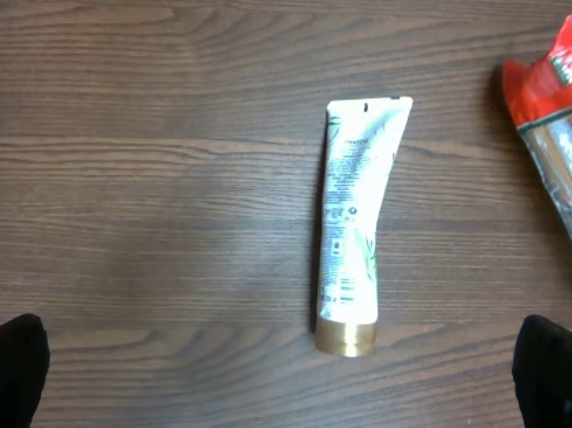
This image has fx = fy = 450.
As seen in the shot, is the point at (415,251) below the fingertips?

no

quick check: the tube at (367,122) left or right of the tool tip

right

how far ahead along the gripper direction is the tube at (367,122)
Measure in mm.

286

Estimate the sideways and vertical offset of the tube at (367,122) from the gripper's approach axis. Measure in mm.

right: 78, down: 46

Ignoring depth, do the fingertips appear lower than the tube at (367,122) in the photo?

yes

